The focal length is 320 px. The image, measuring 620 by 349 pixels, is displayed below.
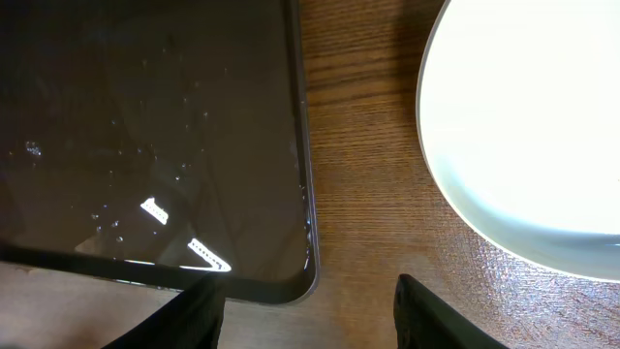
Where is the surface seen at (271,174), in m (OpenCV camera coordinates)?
(-0.025, 0.001, 0.226)

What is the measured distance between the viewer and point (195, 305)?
73 mm

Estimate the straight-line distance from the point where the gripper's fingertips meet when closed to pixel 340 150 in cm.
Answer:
12.4

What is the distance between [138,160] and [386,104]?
200mm

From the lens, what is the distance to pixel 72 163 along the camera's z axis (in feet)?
0.913

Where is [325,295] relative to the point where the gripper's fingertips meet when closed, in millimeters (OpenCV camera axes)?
(16, 65, 162)

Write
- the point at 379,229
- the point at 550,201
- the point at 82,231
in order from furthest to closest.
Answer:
1. the point at 82,231
2. the point at 379,229
3. the point at 550,201

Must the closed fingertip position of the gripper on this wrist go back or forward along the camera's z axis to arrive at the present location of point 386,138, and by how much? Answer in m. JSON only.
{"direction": "forward", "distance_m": 0.100}

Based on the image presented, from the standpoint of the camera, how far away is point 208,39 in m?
0.201

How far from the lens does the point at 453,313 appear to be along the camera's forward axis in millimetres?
69

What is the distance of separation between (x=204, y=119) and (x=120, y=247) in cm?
17.4

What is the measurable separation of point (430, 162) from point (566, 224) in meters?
0.090

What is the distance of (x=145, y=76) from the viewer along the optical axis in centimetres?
22.4

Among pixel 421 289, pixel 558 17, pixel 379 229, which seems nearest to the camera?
pixel 421 289

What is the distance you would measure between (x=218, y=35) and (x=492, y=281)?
24.4 centimetres

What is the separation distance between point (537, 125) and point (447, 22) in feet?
0.249

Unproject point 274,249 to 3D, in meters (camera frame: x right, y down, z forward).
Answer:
(-0.026, 0.061, 0.250)

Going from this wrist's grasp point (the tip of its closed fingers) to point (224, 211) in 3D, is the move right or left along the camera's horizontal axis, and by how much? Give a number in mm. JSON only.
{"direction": "left", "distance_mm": 66}

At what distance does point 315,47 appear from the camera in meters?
0.187

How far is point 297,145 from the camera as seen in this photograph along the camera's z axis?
211mm

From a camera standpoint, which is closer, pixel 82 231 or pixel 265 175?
pixel 265 175

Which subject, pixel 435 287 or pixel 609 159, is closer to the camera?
pixel 609 159

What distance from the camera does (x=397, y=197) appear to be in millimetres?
208

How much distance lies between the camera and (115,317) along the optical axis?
355 mm

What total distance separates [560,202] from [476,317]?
0.103 m

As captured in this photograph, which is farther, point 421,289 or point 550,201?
point 550,201

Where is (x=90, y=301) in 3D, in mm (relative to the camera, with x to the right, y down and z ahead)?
(-249, 148, 358)
